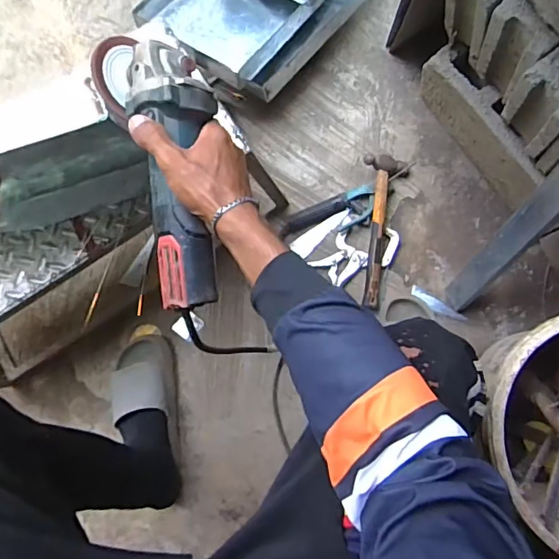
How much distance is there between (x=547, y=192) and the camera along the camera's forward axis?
0.617m

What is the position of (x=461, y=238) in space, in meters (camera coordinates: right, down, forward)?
(0.390, -0.090, 0.956)

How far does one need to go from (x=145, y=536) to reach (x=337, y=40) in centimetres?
111.9

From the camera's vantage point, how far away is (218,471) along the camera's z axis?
1.006 metres

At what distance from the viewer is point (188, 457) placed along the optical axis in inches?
41.00

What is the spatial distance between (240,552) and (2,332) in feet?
2.790

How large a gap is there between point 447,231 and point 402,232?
0.316 ft

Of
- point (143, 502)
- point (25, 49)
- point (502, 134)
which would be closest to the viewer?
point (502, 134)

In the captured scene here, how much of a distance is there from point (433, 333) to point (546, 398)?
38.8cm

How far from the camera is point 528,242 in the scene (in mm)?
686

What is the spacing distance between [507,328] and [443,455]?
72.0 cm

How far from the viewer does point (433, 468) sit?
30.4 cm

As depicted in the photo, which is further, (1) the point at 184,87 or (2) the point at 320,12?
(2) the point at 320,12

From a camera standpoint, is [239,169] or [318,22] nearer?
[239,169]

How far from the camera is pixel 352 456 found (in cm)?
36.2

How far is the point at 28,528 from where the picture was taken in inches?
21.04

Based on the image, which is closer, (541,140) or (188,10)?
(541,140)

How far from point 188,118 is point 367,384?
0.976ft

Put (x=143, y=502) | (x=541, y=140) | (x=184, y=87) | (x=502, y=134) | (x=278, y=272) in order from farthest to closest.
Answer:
(x=143, y=502)
(x=502, y=134)
(x=541, y=140)
(x=184, y=87)
(x=278, y=272)

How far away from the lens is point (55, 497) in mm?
649

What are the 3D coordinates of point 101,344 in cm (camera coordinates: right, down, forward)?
(-36.1, 12.4, 110.2)

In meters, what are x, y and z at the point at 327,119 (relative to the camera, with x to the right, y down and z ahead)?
(0.115, -0.367, 1.035)

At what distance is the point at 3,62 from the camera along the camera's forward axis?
124.5 centimetres
